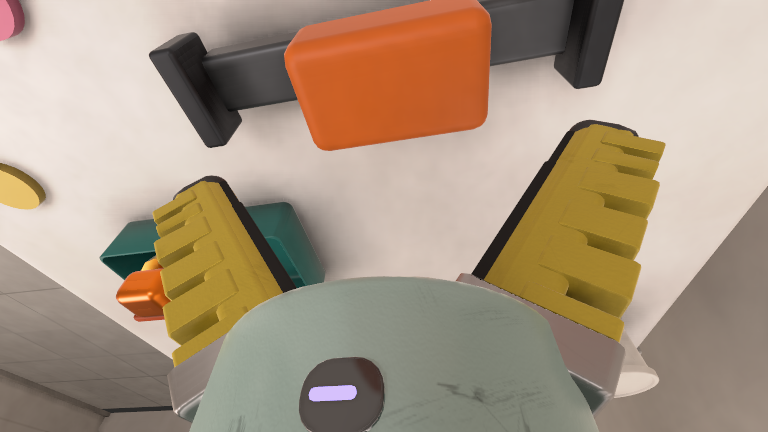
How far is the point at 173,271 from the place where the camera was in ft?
0.263

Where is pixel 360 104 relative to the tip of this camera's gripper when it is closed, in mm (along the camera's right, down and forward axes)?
(-14, -42, 36)

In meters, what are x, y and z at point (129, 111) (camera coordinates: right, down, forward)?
(-0.197, -0.081, 0.251)

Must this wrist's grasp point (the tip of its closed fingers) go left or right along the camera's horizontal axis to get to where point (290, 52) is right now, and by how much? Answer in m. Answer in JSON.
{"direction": "left", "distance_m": 0.043}

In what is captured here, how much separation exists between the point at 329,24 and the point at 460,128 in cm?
8.0

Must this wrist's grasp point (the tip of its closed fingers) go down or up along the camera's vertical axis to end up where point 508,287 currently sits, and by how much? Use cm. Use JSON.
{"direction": "down", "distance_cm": 2.5}

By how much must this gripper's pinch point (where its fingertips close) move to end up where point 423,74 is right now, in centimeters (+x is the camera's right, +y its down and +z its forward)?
(1.5, -5.1, 2.6)

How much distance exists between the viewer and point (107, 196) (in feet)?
1.022

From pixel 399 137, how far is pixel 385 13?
0.056 metres

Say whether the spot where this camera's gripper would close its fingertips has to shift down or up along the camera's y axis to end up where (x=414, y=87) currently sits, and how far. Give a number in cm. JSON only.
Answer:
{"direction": "up", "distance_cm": 4.7}

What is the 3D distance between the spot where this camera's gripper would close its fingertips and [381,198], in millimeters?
191

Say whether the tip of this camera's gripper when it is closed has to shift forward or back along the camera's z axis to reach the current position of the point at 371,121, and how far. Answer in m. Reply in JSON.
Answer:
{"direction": "forward", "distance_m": 0.042}

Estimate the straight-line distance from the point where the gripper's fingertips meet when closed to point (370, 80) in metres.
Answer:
0.058

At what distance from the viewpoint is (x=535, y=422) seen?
3.7 cm

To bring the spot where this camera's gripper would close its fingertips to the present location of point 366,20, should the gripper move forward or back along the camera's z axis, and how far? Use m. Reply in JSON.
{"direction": "forward", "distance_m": 0.029}

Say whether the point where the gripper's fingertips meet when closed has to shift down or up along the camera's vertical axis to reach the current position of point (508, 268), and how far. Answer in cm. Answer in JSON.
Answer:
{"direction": "down", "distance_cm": 2.2}

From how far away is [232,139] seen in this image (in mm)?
267

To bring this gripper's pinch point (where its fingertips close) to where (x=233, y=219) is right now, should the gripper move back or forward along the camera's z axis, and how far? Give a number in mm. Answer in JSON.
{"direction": "back", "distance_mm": 24}

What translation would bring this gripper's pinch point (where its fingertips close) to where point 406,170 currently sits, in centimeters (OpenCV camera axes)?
(1.7, -2.9, 16.8)

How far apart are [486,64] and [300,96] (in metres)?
0.085
